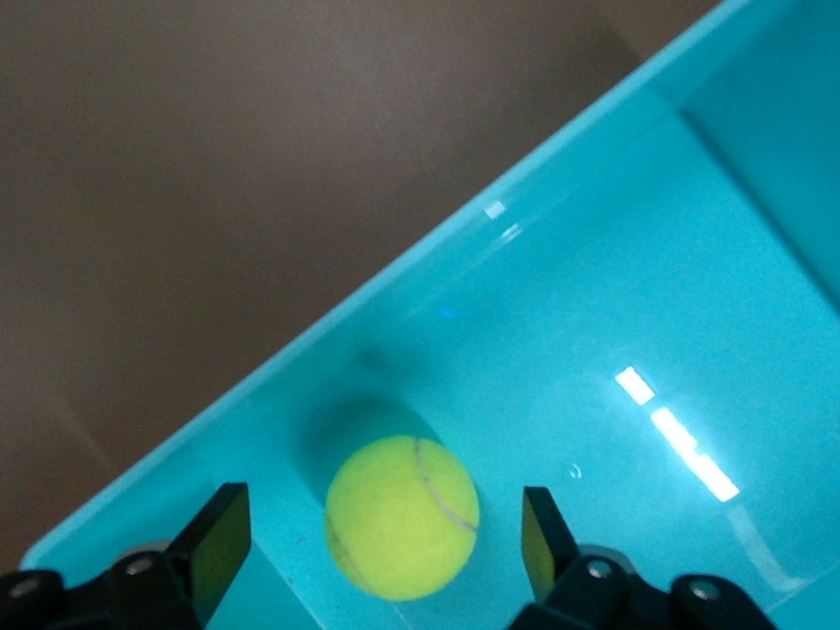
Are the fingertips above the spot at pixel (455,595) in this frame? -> yes
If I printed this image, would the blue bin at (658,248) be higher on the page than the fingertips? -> yes
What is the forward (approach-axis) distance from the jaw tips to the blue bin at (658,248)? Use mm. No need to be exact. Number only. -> 79
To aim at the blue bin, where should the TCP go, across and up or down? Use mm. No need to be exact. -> 120 right, 83 up
